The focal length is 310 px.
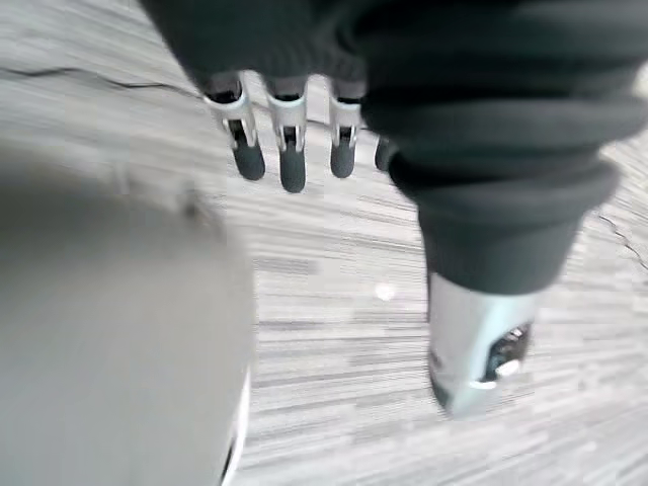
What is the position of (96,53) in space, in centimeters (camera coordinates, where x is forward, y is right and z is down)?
(51.3, -39.5, -33.3)

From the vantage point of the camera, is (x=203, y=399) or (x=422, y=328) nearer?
(x=203, y=399)

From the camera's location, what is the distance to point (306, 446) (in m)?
0.65

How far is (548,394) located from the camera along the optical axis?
106.2cm

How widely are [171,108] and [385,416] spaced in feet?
2.65

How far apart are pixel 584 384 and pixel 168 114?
1.63 m

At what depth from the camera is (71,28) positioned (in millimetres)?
499

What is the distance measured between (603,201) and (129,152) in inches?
24.80

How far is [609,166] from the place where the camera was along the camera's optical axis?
0.200 ft

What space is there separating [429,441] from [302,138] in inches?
35.26

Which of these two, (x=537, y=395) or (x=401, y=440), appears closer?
(x=401, y=440)

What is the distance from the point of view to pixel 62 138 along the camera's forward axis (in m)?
0.48

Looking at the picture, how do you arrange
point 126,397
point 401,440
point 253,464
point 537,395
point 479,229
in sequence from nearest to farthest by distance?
point 479,229 < point 126,397 < point 253,464 < point 401,440 < point 537,395

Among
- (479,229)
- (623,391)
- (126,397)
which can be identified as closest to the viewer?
(479,229)

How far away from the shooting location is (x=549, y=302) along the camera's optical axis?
1107 mm

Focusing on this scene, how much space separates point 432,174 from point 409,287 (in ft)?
2.52

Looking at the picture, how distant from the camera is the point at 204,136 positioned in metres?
0.58

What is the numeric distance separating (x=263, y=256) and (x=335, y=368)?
30.1cm

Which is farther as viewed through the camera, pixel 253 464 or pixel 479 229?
pixel 253 464

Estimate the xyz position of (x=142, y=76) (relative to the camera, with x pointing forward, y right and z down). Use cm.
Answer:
(54.2, -33.4, -30.8)

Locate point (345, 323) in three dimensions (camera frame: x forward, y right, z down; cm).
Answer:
(70.8, 3.4, 17.0)

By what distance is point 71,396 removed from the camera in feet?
0.53

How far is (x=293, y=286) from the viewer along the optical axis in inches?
25.70
